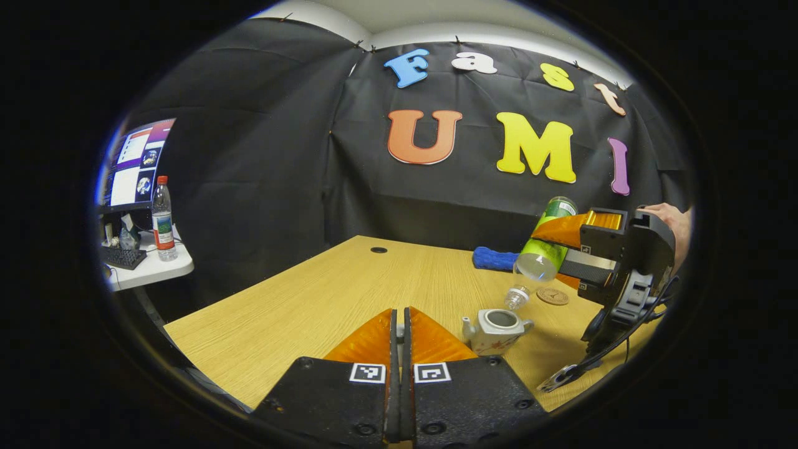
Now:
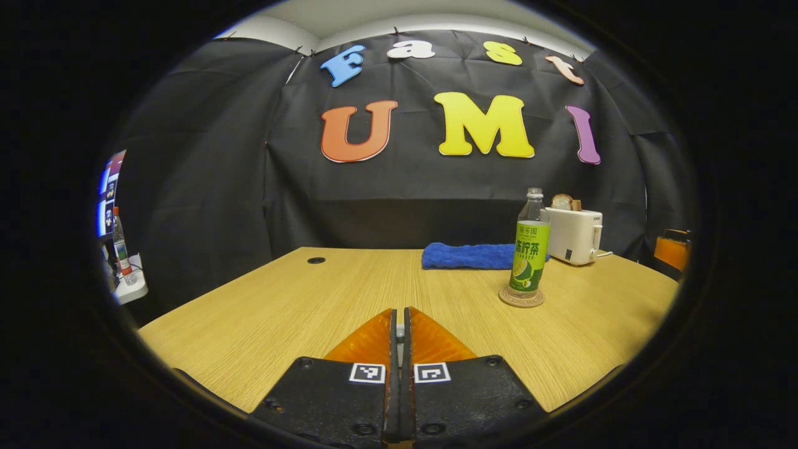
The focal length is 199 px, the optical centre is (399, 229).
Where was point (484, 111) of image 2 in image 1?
[538, 134]
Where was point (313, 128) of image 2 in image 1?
[379, 125]
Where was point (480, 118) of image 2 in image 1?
[535, 141]
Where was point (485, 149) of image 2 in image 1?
[535, 171]
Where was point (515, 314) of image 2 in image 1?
[551, 314]
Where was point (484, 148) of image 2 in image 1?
[535, 170]
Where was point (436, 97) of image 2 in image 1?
[498, 116]
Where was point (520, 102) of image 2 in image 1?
[570, 130]
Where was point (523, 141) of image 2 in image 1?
[568, 168]
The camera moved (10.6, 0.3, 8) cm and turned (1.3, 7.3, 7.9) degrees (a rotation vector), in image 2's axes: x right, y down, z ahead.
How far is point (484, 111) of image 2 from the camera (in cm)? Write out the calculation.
Match in image 1: (538, 134)
Lens distortion: too large to triangulate
Estimated depth ≈ 53.6 cm
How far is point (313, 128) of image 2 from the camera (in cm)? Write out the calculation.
Match in image 1: (379, 125)
Lens distortion: too large to triangulate
Estimated depth ≈ 67.0 cm
